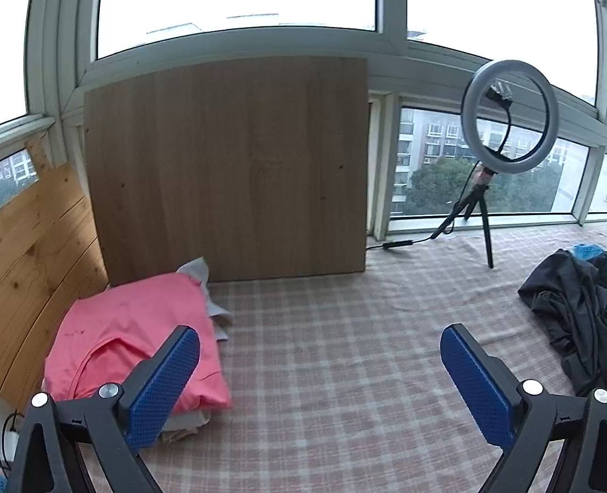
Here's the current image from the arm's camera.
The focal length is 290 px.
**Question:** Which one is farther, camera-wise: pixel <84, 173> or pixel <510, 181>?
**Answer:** Pixel <510, 181>.

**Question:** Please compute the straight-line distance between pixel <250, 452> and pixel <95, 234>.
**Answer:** 0.503 m.

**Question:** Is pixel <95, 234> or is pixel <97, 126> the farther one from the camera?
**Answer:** Pixel <95, 234>.

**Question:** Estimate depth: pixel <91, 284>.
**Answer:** 0.456 m.

